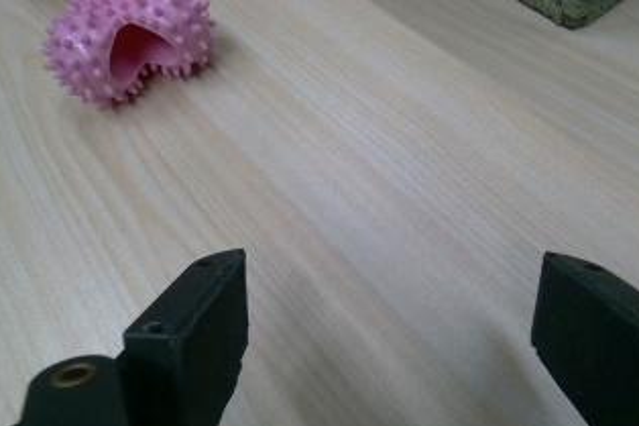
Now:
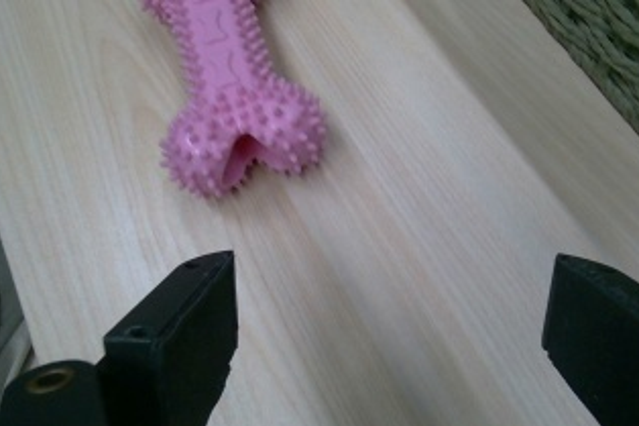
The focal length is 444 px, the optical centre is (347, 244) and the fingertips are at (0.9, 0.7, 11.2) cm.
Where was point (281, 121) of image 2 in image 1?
[160, 3]
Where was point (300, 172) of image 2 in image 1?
[194, 71]
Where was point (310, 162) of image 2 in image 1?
[201, 53]
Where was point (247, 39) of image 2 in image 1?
out of view
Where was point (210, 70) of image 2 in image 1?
out of view
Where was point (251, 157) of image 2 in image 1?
[143, 64]
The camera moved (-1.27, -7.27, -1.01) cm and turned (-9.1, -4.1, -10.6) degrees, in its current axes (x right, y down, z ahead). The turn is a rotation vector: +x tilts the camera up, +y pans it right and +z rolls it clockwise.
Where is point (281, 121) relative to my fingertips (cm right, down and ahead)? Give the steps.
Match in image 1: (160, 3)
Lens distortion: small
With the camera's turn undone = (160, 3) rotated by (9.1, 4.1, 10.6) degrees = (235, -121)
Shift in y = -121 - 121 = -242 px
Pixels from centre = -121 - 244 = -365 px
Depth = (focal length · move down - pixels from centre · move ahead) / shift = (444 · (-7.27) - (-365) · (-1.01)) / (-242) = (-3227.88 - 368.65) / (-242) = -3596.53 / (-242) = 14.9 cm
Right of the camera = (x - centre x) · depth / focal length = (281 - 347) · 14.9 / 444 = -2.2 cm
Down from the camera = (y - centre y) · depth / focal length = (121 - 244) · 14.9 / 444 = -4.1 cm
From the fingertips = (right, down, depth) - fingertips = (-2.2, -4.1, 14.9) - (0.9, 0.7, 11.2) = (-3.1, -4.8, 3.7) cm
Between the fingers? no
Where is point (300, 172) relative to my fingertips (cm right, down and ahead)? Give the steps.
Match in image 1: (194, 71)
Lens distortion: small
With the camera's turn undone = (194, 71) rotated by (9.1, 4.1, 10.6) degrees = (260, -36)
Shift in y = -36 - 172 = -208 px
Pixels from centre = -36 - 244 = -280 px
Depth = (focal length · move down - pixels from centre · move ahead) / shift = (444 · (-7.27) - (-280) · (-1.01)) / (-208) = (-3227.88 - 282.8) / (-208) = -3510.68 / (-208) = 16.9 cm
Right of the camera = (x - centre x) · depth / focal length = (300 - 347) · 16.9 / 444 = -1.8 cm
Down from the camera = (y - centre y) · depth / focal length = (172 - 244) · 16.9 / 444 = -2.7 cm
From the fingertips = (right, down, depth) - fingertips = (-1.8, -2.7, 16.9) - (0.9, 0.7, 11.2) = (-2.7, -3.4, 5.7) cm
Between the fingers? no
